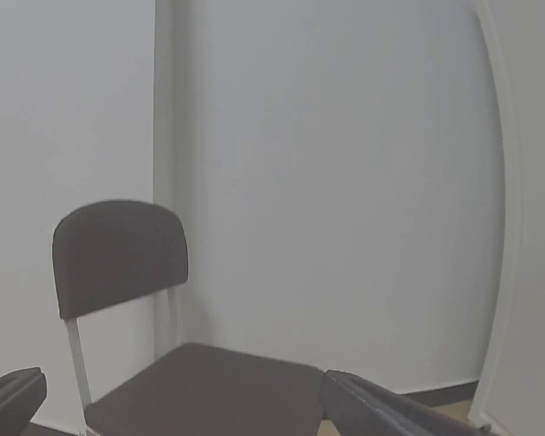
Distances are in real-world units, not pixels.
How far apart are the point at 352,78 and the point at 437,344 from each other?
1.012 metres

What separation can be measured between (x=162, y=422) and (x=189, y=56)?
3.403ft

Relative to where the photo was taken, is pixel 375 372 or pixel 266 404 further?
pixel 375 372

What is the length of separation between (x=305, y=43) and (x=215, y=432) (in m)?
1.115

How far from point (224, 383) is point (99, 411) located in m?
0.250

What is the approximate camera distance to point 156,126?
0.692 metres

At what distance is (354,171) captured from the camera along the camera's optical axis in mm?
1025

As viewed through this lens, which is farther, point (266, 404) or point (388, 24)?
point (388, 24)

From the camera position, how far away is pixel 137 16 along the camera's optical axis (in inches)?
25.25

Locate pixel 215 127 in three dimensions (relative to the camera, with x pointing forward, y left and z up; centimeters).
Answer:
(95.7, 17.8, 29.6)

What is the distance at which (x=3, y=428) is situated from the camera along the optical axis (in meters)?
0.048

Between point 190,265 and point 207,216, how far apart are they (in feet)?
0.572

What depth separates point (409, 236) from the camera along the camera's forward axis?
106.3 centimetres

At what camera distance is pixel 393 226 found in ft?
3.454

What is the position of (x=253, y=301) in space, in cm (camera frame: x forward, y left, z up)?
(100.1, 5.6, -27.7)

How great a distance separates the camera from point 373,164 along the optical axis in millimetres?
1033

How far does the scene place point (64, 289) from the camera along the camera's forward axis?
0.387 meters

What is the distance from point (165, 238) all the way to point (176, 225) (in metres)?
0.062

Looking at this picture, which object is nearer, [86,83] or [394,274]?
[86,83]

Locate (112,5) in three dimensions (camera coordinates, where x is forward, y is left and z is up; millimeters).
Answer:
(628, 385, 579)

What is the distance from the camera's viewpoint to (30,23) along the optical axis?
1.933 feet

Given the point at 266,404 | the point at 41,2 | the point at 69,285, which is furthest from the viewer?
the point at 41,2

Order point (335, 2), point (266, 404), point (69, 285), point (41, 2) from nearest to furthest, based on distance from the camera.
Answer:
point (69, 285), point (266, 404), point (41, 2), point (335, 2)
